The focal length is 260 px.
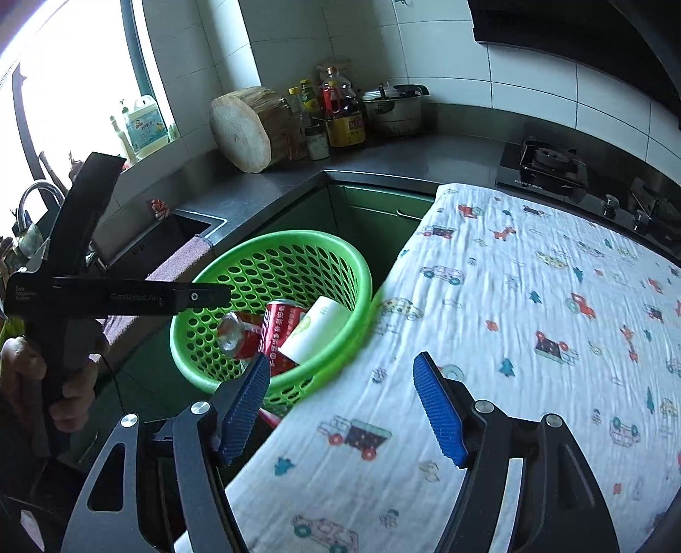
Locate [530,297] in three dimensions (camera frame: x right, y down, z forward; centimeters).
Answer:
(21.3, 0.9, 23.6)

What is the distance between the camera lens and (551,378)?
6.69 inches

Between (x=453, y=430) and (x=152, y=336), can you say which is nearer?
(x=453, y=430)

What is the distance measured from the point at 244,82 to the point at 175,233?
58.8cm

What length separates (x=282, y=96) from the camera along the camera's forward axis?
0.713m

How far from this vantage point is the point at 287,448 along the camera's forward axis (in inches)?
7.30

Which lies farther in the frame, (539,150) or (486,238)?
(539,150)

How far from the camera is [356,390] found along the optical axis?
0.214 m

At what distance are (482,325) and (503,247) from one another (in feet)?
0.462

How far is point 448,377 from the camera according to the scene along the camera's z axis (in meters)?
0.203

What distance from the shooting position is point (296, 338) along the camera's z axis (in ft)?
0.949

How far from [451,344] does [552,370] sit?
0.108m

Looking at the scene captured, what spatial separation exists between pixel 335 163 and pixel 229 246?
38.6 centimetres

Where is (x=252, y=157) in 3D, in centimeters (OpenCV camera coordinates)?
(-27.3, -41.5, 71.4)

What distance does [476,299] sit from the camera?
0.830 ft

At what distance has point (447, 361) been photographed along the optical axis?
21.3 centimetres

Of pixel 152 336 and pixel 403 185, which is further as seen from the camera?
pixel 403 185

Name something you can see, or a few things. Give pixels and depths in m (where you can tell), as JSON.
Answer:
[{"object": "pot", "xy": [393, 109], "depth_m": 0.688}, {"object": "can", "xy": [277, 332], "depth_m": 0.335}, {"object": "wooden chopping block", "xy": [246, 127], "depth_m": 0.626}, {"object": "gas stove", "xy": [549, 163]}]
